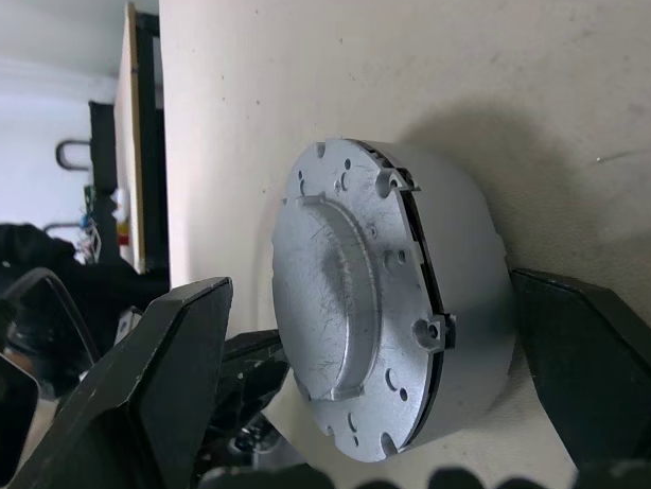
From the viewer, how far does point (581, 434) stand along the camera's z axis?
0.247ft

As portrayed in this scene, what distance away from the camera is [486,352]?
8.9 centimetres

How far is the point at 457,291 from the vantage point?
0.08m

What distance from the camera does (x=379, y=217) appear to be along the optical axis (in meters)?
0.09

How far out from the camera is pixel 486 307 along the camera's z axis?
0.285 ft

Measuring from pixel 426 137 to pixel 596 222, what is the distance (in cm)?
5.5

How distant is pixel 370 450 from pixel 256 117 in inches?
7.96

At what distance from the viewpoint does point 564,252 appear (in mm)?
94

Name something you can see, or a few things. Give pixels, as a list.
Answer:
- motor housing [469,252]

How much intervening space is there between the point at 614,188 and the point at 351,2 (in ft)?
0.38

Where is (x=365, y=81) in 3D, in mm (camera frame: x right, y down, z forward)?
(14, -59, 151)

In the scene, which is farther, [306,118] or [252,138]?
[252,138]

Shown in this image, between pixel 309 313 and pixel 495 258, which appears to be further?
pixel 309 313

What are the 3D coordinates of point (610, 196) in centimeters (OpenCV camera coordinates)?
(5.8, -1.0, 8.5)

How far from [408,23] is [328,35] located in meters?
0.05

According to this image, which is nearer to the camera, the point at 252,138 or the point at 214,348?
the point at 214,348

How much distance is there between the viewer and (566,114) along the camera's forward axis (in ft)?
0.30

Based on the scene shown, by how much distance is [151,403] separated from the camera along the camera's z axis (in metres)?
0.06
